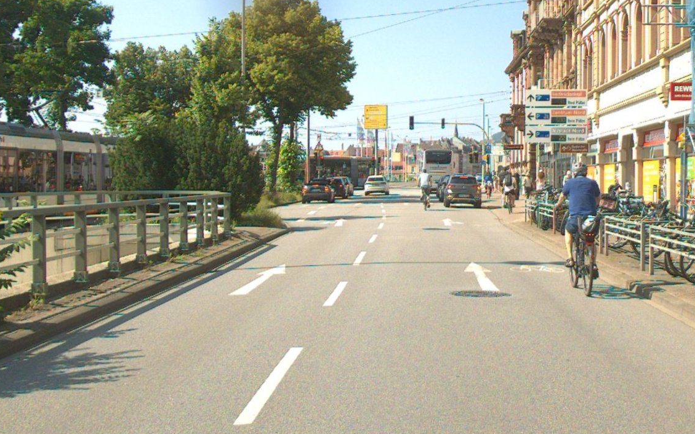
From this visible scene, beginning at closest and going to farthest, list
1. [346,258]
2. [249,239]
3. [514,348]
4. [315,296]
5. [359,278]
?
[514,348] → [315,296] → [359,278] → [346,258] → [249,239]

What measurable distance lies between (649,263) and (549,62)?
148 feet

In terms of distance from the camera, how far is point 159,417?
704cm

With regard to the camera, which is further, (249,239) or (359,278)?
(249,239)

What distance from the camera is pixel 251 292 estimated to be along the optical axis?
14.7 meters

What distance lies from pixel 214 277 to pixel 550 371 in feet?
33.5

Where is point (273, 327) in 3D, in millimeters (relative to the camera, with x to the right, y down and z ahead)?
(-794, 1143, 10981)

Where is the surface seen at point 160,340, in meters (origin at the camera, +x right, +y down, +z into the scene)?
(-1.91, 1.21, 10.57)

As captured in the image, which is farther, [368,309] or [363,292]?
[363,292]

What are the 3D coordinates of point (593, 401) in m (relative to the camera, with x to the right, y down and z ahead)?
(1.77, 1.26, 7.05)

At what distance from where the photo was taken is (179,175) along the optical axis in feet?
101

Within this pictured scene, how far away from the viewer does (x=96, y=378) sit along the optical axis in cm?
867

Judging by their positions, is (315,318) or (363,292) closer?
(315,318)

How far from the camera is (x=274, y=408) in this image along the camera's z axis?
23.2 ft

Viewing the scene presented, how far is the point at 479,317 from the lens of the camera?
11244 mm

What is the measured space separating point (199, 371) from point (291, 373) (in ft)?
2.75

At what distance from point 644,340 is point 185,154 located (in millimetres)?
22752

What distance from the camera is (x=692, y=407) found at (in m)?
6.86

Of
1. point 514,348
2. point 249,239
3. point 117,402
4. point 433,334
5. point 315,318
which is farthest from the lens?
point 249,239

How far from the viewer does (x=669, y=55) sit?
3108 cm

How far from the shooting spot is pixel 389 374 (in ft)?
26.7

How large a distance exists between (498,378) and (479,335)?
211cm

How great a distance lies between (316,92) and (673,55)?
28929mm
